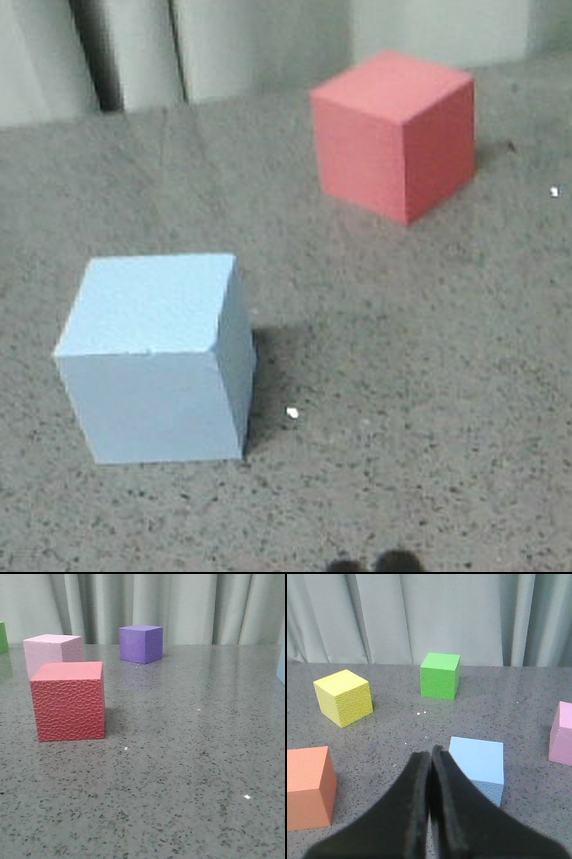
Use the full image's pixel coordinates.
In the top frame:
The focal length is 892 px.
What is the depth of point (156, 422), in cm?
34.5
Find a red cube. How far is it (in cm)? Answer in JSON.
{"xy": [392, 133], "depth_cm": 43.4}
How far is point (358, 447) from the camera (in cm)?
35.9
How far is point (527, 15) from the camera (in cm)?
58.1
